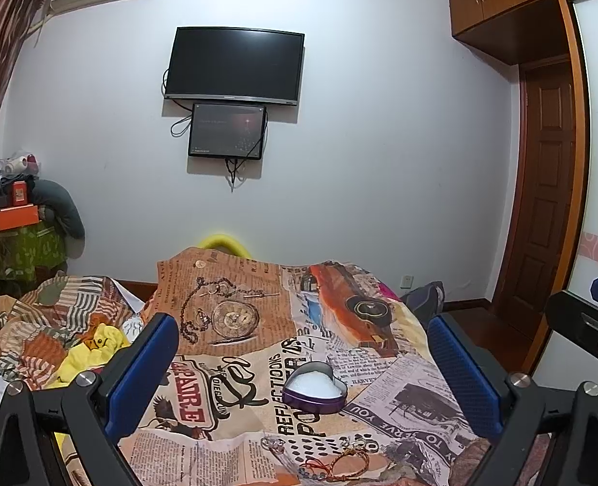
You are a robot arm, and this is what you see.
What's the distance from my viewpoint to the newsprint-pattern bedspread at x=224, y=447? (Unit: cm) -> 31.8 cm
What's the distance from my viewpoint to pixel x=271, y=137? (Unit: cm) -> 153.1 cm
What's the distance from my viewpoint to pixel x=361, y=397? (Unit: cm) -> 44.2 cm
